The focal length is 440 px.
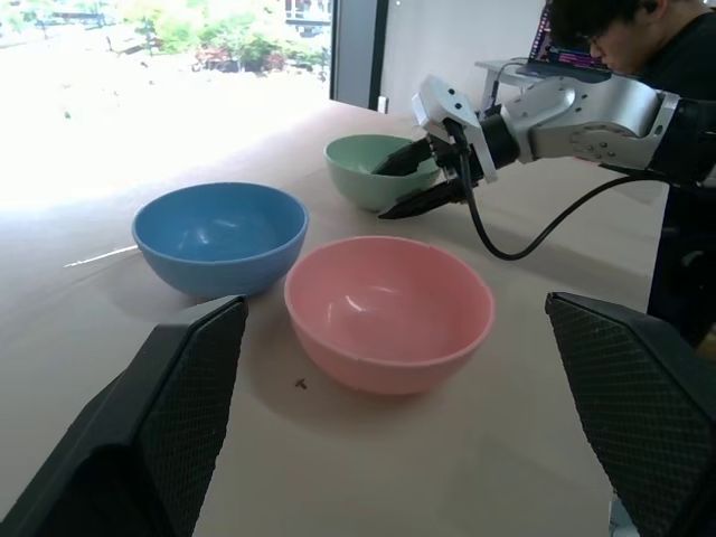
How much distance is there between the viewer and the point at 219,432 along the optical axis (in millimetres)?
83

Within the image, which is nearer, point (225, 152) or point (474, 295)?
point (474, 295)

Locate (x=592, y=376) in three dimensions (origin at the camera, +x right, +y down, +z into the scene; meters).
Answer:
(0.045, 0.021, 0.084)

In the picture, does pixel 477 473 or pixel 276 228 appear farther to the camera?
pixel 276 228

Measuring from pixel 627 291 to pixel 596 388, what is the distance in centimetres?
34.6

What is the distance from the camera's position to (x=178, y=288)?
311 mm

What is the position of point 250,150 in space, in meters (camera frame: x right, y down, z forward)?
(-0.146, -0.163, 0.597)

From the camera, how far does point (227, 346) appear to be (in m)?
0.088

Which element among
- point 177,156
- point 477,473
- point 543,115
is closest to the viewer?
point 477,473

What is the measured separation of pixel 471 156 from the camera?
0.355m

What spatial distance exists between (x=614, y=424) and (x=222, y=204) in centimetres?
36.2

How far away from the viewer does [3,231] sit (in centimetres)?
39.7

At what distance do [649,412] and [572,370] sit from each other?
0.078 feet

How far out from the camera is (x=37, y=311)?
313 millimetres

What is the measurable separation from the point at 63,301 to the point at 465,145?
326 mm

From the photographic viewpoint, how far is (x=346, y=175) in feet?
1.417

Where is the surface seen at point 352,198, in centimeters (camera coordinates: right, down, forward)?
(-0.5, -7.3, 45.1)

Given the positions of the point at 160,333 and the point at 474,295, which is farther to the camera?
the point at 474,295

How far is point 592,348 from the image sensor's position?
3.32 inches

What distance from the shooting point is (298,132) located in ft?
2.198

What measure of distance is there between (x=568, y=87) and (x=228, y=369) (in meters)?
0.365

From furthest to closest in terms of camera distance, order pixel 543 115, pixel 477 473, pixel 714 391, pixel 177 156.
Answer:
pixel 177 156
pixel 543 115
pixel 477 473
pixel 714 391

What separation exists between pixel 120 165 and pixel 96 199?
9.8 cm
